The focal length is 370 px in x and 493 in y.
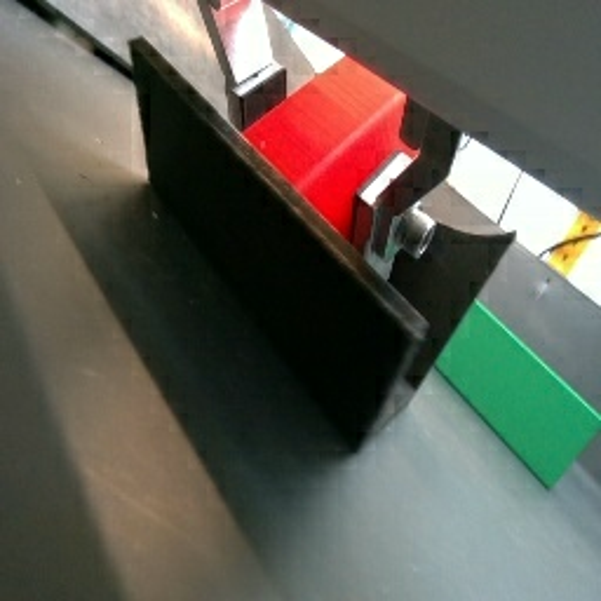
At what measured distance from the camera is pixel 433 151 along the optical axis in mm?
91

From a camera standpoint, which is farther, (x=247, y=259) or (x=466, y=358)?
(x=466, y=358)

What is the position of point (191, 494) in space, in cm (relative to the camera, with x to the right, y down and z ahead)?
(-1.7, 2.5, 6.2)

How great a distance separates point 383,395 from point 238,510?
1.66 inches

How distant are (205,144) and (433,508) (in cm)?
11.2

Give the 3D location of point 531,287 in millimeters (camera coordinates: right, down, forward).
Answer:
(343, -14, 523)

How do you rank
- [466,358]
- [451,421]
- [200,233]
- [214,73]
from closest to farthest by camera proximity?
[200,233] → [451,421] → [466,358] → [214,73]

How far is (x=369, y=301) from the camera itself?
0.269 ft

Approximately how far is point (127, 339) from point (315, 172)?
60mm

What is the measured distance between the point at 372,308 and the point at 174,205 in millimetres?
92

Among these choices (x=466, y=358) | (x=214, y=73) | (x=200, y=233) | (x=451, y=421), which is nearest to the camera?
(x=200, y=233)

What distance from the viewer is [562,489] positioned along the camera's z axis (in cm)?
27.8

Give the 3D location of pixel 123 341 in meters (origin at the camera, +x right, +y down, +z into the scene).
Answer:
(-0.036, 0.007, 0.077)

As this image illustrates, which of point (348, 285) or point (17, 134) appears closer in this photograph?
point (348, 285)

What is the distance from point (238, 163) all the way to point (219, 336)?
0.121ft

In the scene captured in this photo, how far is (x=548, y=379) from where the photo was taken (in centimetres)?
25.4

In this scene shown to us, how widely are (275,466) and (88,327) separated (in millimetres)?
45

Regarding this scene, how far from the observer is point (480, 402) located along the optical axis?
10.78 inches

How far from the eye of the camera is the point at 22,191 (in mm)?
91

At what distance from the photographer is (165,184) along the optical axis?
0.141 metres

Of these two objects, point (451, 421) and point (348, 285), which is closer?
point (348, 285)

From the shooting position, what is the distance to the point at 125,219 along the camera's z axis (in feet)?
0.387

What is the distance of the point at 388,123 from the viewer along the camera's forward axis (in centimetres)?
11.8
